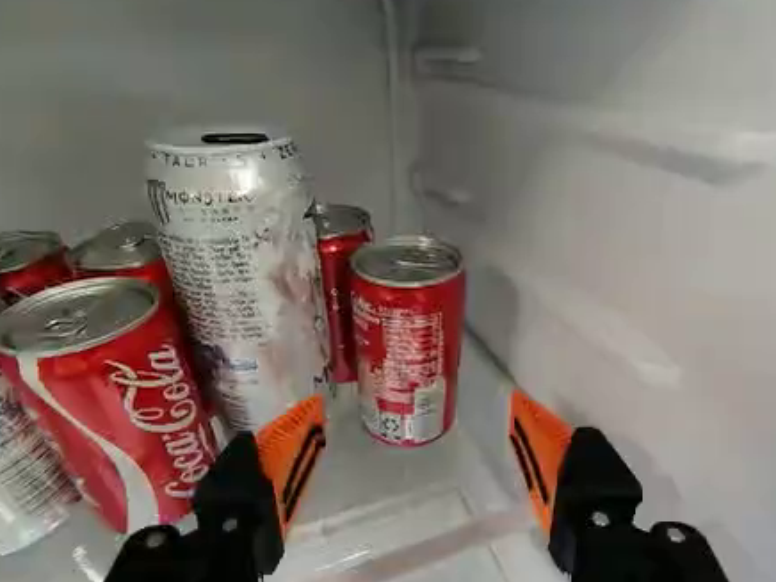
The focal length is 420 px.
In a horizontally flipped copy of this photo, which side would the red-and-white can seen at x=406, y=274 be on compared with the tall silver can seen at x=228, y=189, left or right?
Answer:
left
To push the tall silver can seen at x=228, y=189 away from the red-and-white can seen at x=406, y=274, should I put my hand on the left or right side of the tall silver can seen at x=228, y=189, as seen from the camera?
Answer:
right
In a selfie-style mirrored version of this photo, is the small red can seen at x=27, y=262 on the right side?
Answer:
yes
